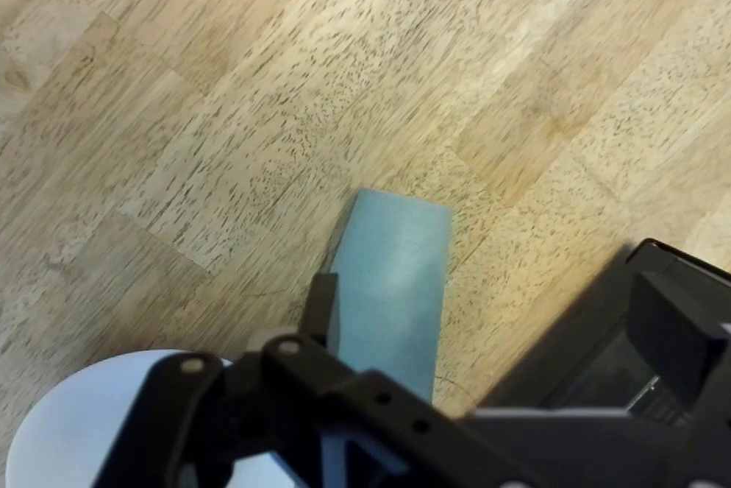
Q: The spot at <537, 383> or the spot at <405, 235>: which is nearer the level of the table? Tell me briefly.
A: It's the spot at <537, 383>.
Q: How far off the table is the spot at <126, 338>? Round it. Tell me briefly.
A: Its height is 0cm.
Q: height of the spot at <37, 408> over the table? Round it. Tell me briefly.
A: Its height is 2cm.
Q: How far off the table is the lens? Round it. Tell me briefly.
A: It's 32cm up.
